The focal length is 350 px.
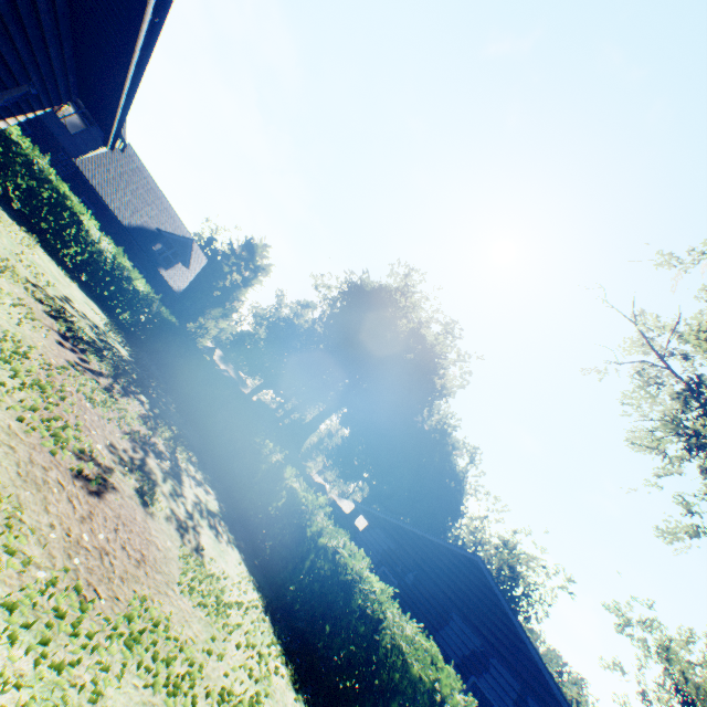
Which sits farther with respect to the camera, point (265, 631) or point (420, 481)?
point (420, 481)

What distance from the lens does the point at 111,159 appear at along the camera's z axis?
25.9m

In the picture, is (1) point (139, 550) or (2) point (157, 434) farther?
(2) point (157, 434)

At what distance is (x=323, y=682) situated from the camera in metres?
7.65

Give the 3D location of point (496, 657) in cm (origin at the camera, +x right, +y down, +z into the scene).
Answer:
(509, 1083, 1258)

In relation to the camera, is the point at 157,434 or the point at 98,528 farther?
the point at 157,434

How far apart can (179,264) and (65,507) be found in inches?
1146

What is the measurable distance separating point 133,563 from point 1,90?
930cm

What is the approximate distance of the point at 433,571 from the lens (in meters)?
15.4

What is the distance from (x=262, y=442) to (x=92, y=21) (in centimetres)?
1301

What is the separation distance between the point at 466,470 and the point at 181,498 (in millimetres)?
51880

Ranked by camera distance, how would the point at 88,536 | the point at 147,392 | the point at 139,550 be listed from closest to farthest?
the point at 88,536
the point at 139,550
the point at 147,392

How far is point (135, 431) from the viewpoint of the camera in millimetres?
8852

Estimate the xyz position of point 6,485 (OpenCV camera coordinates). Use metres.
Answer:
(-4.10, 1.56, 4.17)

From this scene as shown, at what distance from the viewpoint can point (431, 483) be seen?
51438 millimetres

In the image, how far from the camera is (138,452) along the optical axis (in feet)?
27.2

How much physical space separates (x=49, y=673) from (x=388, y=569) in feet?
50.3

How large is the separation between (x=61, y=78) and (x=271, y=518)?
12.8 metres

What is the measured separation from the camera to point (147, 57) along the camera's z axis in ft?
13.7

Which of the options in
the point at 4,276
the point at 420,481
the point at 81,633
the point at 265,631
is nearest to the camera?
the point at 81,633

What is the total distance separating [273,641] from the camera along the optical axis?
7129 millimetres

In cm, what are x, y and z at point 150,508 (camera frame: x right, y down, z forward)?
(-391, 300, 682)

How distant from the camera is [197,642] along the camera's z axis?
16.5 feet
